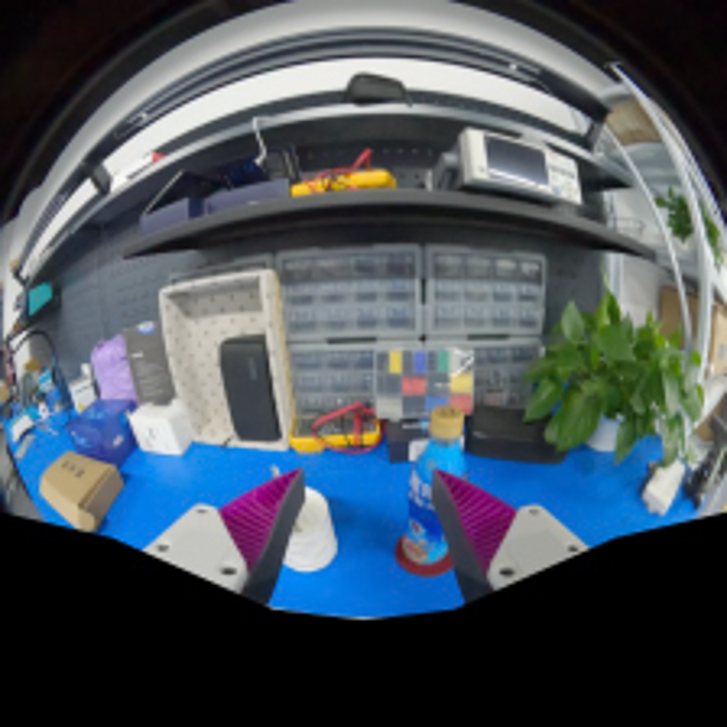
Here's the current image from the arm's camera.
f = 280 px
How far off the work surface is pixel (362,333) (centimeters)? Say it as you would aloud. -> Twenty-one centimetres.
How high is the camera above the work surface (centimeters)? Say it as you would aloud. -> Thirty-four centimetres.
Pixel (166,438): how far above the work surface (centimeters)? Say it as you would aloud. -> Four centimetres.
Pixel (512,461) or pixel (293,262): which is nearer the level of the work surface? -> Pixel (512,461).
